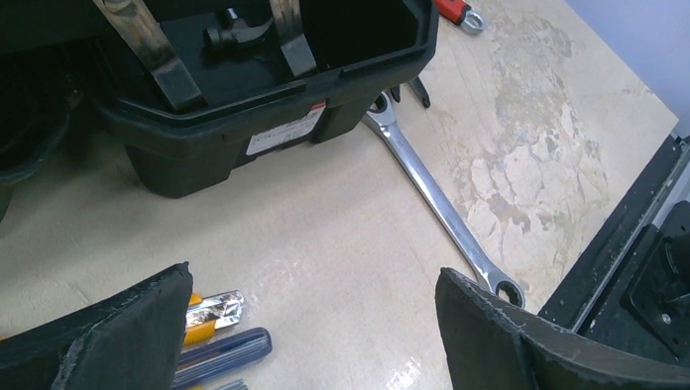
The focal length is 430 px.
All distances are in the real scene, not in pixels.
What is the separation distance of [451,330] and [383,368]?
17.1cm

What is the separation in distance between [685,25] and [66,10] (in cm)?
71.2

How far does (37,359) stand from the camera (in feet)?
0.226

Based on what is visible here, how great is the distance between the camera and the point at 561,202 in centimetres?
42.9

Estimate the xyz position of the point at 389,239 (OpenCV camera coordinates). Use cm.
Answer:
(3.4, 3.4, 33.1)

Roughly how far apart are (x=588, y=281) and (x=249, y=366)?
319 mm

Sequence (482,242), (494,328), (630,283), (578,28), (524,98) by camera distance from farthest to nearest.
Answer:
(578,28) > (524,98) > (630,283) > (482,242) > (494,328)

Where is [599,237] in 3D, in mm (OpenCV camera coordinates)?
(256, 43, 430)

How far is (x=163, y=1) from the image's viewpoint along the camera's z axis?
0.515 feet

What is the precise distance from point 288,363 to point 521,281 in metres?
0.214

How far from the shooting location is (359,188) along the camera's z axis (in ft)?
1.120

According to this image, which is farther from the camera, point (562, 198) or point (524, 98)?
point (524, 98)

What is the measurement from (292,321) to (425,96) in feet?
0.824

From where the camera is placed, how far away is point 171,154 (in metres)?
0.199

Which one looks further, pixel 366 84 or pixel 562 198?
pixel 562 198

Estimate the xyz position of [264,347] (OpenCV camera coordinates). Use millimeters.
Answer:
(-47, 90, 246)

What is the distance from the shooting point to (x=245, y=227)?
0.290 metres

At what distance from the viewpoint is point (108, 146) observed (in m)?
0.279

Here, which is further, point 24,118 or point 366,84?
point 366,84

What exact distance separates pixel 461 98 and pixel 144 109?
0.339 metres

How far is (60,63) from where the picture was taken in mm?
179

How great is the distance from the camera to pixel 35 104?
0.166 m

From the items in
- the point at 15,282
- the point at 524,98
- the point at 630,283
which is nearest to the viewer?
the point at 15,282
